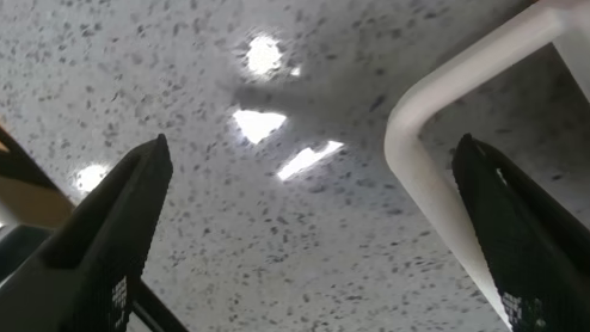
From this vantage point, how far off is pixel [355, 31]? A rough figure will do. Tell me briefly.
Roughly 133 mm from the viewpoint.
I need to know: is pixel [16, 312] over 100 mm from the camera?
Nope
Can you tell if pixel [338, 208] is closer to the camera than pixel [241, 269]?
Yep
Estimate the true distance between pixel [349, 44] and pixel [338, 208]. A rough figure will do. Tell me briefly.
They're about 65 mm apart.
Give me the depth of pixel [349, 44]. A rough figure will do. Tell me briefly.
Around 135 mm.
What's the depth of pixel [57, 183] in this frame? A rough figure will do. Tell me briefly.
Roughly 193 mm from the viewpoint.
